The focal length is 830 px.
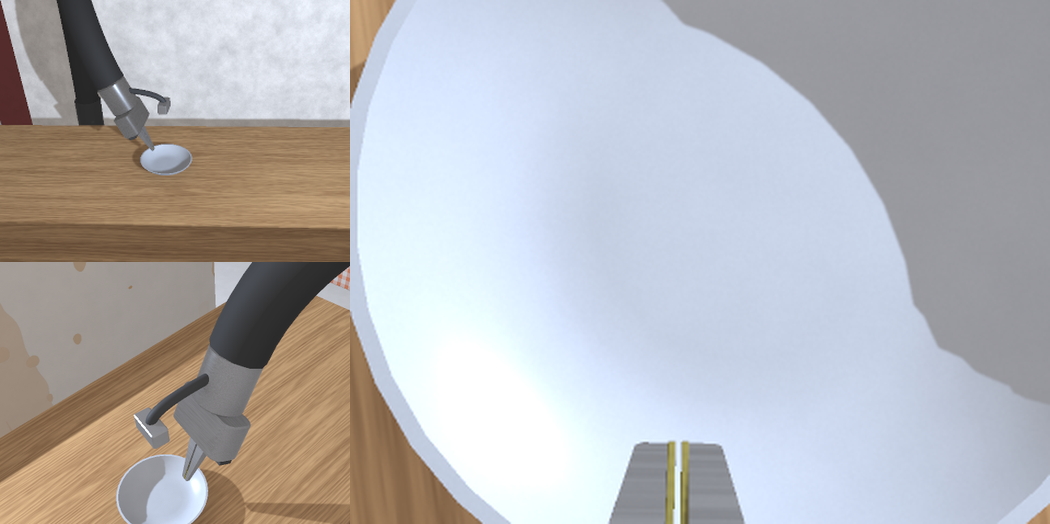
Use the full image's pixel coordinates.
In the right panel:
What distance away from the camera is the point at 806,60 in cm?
15.3

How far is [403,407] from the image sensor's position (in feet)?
0.449

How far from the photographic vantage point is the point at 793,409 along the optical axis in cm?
15.6

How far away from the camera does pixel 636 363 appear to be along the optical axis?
15.6cm

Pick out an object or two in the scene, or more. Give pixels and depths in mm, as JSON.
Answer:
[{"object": "bowl", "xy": [757, 197], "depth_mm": 155}]

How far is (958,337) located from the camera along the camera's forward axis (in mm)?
153

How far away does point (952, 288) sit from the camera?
0.506 feet

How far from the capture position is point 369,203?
0.449 feet

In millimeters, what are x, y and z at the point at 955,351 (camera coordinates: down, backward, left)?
(16, -153, -46)

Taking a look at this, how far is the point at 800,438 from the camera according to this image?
15.5 cm

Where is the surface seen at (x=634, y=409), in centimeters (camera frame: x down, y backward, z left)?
(2.7, -15.5, 1.2)
